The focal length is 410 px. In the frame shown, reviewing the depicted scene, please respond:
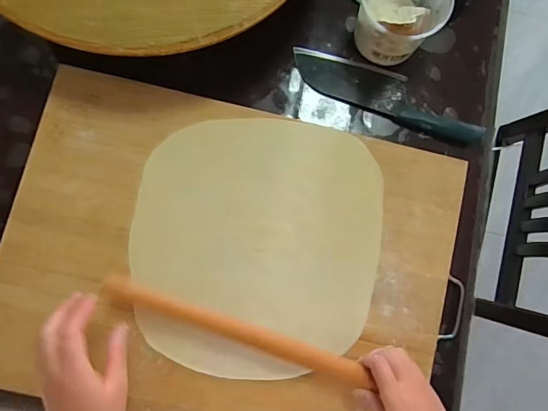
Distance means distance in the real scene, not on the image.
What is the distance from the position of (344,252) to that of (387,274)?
67 mm

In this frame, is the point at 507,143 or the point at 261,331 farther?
the point at 507,143

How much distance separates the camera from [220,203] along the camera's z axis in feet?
1.786

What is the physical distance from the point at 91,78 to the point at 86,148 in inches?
3.66

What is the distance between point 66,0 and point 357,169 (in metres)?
0.388

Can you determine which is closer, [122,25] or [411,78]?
[122,25]

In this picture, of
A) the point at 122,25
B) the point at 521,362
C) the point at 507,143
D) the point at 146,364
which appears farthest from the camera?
the point at 521,362

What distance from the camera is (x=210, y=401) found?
53.1 cm

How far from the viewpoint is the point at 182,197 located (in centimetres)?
54.4

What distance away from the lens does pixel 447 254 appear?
21.60 inches

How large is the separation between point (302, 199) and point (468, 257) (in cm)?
25.1

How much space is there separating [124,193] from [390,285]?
366mm

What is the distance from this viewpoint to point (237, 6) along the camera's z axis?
46.3 cm

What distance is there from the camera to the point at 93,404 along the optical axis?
40.0 centimetres

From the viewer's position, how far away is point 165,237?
0.538 m

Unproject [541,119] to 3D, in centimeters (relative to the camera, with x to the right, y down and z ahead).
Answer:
(55.1, -17.8, 81.5)

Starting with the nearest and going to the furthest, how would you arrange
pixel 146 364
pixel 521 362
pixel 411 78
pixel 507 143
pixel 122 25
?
pixel 122 25 → pixel 146 364 → pixel 411 78 → pixel 507 143 → pixel 521 362

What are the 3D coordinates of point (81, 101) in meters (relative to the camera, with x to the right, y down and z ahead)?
(-0.249, -0.135, 0.552)

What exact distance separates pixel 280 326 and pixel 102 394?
20.9 cm

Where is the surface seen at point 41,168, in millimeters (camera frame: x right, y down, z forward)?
(-297, -47, 549)

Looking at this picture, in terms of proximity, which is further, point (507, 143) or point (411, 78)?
point (507, 143)

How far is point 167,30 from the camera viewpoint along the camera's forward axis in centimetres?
45.8

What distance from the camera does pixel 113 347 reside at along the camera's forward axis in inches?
17.03
